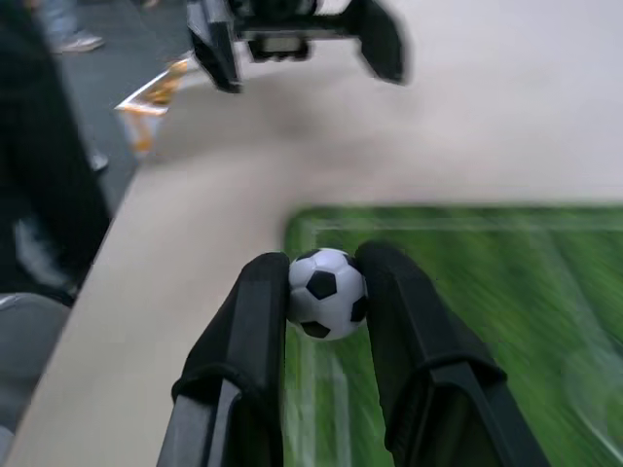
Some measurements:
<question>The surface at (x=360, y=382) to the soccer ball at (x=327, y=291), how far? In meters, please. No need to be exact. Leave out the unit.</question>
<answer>0.07</answer>
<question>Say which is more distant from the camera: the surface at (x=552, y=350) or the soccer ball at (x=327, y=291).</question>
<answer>surface at (x=552, y=350)</answer>
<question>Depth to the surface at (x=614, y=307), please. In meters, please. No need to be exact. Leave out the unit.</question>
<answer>0.15</answer>
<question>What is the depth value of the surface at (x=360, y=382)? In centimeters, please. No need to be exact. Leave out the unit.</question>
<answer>14</answer>
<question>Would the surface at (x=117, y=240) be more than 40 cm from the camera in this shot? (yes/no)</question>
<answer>No</answer>
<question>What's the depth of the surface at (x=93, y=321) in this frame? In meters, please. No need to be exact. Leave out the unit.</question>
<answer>0.16</answer>
